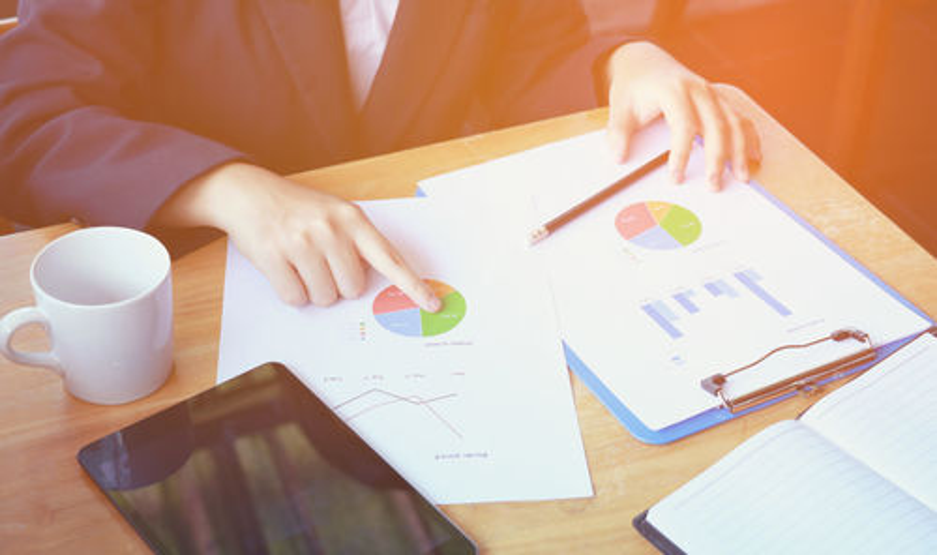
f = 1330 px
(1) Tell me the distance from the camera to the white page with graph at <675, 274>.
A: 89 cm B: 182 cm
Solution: A
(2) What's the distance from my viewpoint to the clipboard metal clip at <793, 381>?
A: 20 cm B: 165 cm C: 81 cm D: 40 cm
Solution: C
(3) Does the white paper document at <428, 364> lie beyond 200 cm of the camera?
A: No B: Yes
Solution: A
